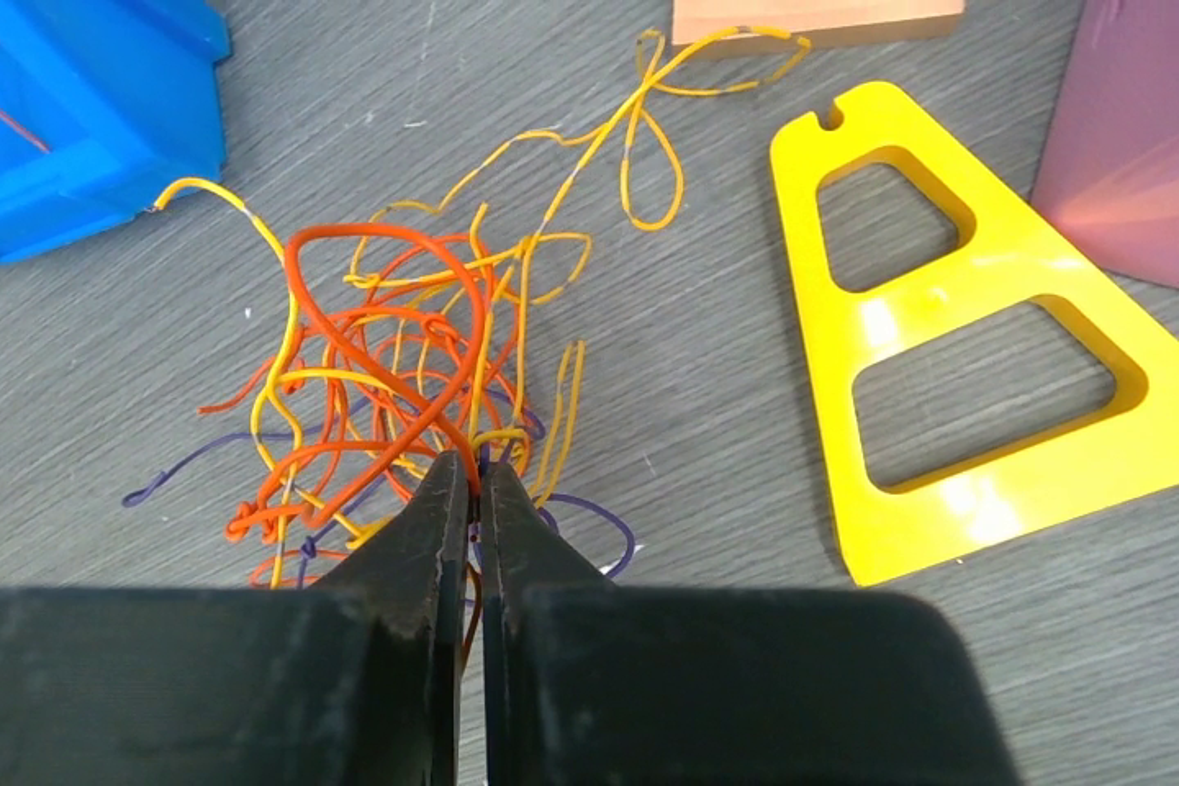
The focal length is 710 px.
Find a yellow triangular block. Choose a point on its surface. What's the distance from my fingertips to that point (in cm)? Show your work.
Where the fingertips would meet: at (474, 475), depth ~ 14.9 cm
Yellow triangular block: at (1094, 462), depth ~ 17.3 cm
Forward = object depth - fingertip depth = 17.3 - 14.9 = 2.4 cm
Right of the fingertips ~ 15.3 cm
Down from the fingertips ~ 0.0 cm
Distance = sqrt(forward**2 + right**2 + down**2) = sqrt(2.4**2 + 15.3**2 + 0.0**2) = 15.5 cm
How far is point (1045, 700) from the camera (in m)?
0.189
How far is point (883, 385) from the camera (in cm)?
20.2
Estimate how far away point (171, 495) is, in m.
0.288
